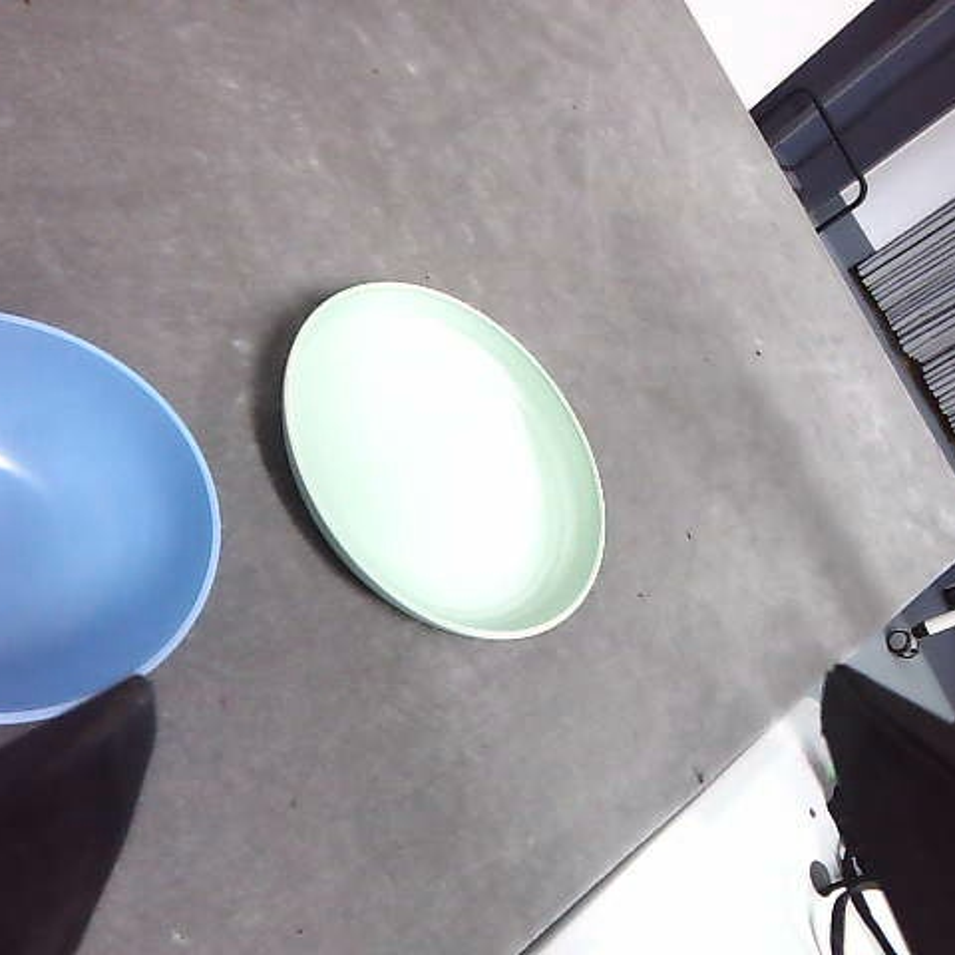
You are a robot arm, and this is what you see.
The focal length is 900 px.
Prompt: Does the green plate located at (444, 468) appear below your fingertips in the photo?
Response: No.

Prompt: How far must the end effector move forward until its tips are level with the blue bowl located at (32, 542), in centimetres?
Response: Approx. 19.3 centimetres.

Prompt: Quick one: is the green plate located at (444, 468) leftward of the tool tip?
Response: Yes.

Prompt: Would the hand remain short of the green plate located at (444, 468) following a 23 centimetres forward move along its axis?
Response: Yes.

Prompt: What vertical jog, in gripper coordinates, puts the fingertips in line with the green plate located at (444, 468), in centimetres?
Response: Down 9.0 centimetres.

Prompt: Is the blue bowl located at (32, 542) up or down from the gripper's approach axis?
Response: Down.

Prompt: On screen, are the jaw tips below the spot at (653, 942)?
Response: No.

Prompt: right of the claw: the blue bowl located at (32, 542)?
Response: No.

